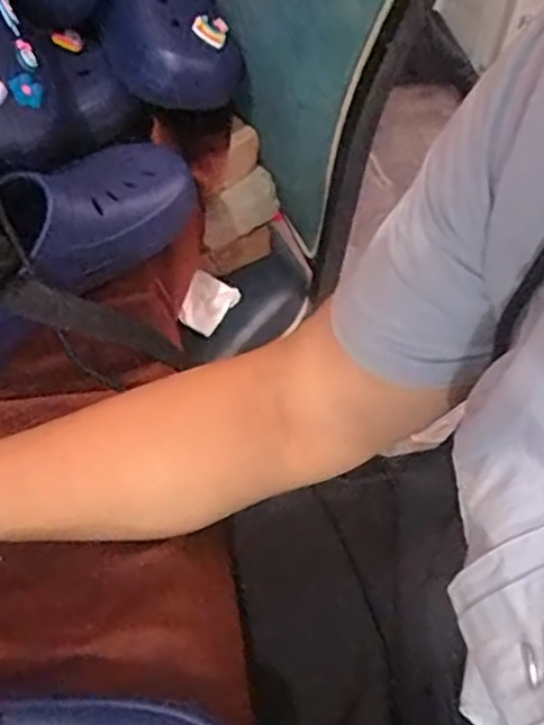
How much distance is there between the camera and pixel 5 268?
46.6 cm

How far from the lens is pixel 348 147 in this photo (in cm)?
64.2

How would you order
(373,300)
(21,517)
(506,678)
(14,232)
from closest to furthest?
(506,678), (373,300), (21,517), (14,232)

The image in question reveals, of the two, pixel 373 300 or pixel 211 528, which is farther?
pixel 211 528

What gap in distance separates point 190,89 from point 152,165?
11.5 cm

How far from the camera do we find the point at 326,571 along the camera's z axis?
462 mm

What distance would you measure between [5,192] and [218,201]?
276mm

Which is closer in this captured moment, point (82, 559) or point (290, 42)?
point (82, 559)

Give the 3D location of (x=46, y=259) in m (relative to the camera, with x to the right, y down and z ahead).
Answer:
(-0.154, -0.069, 0.477)

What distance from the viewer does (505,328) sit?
29.5cm

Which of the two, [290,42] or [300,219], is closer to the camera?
[290,42]

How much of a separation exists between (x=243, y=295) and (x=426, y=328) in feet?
1.427

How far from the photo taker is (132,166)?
546mm

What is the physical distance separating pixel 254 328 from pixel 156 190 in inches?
9.46

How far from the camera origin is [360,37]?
555mm

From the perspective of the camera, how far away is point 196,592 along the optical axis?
40.2 centimetres

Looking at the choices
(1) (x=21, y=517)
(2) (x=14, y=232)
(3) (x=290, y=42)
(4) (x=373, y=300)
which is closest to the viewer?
(4) (x=373, y=300)

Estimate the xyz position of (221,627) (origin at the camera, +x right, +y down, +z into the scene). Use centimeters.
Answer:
(-2.9, 15.1, 39.4)

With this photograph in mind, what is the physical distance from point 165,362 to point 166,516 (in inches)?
5.50

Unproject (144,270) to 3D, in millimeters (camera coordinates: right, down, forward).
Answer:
(-102, -72, 562)

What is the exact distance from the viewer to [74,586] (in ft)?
1.304

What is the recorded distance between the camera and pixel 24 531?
37.9cm

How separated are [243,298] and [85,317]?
0.294 meters
